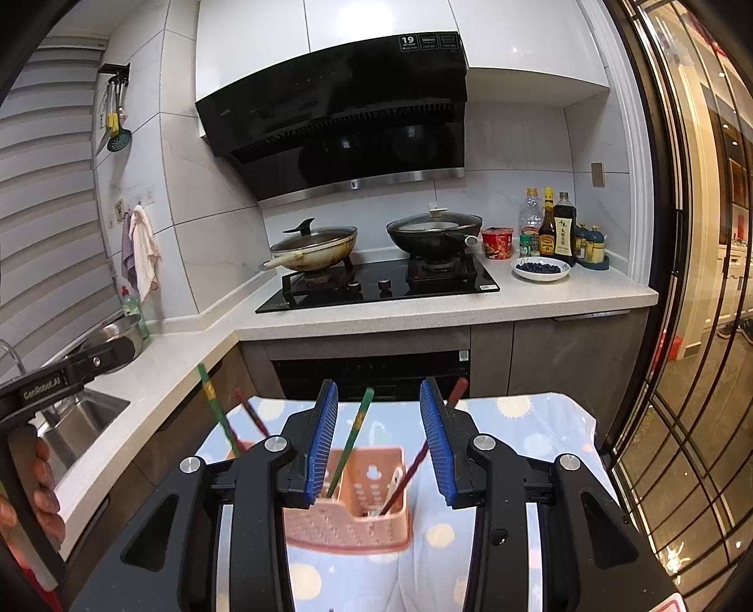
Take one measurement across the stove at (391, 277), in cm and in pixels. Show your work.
True size ≈ 70.4 cm
Edge pixels: (282, 287), (485, 269)
Size in the image = √((485 - 282)² + (287 - 269)²) = 204 px
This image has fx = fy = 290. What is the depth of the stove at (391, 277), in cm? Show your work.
Depth = focal length × true size / size in the image = 290 × 70.4 / 204 = 100.1 cm
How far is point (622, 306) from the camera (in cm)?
61.8
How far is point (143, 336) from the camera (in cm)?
82.4
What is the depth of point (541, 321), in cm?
68.6
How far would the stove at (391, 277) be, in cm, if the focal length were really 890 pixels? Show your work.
Depth = focal length × true size / size in the image = 890 × 70.4 / 204 = 307.1 cm
